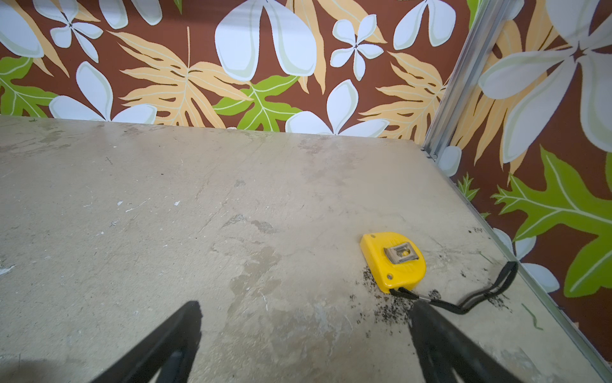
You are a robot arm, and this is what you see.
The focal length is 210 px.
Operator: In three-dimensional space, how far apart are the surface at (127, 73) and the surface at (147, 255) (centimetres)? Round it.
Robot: 38 cm
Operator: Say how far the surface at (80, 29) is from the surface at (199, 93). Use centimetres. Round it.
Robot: 21 cm
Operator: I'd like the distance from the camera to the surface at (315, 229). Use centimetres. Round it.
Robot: 27 cm
